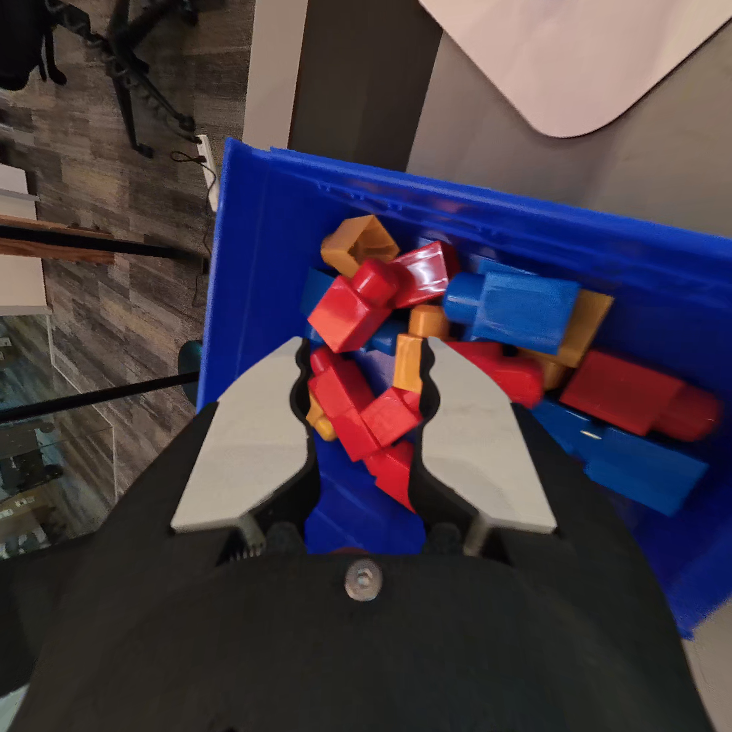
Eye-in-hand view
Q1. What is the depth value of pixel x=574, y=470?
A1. About 7.1 cm

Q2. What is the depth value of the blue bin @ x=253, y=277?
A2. About 21.1 cm

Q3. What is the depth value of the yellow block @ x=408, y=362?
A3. About 20.5 cm

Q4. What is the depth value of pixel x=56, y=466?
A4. About 370.6 cm

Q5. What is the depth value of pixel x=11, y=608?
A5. About 61.6 cm

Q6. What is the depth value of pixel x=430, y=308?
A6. About 19.7 cm

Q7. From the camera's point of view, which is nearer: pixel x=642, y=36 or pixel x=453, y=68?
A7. Pixel x=642, y=36

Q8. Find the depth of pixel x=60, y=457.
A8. About 361.2 cm

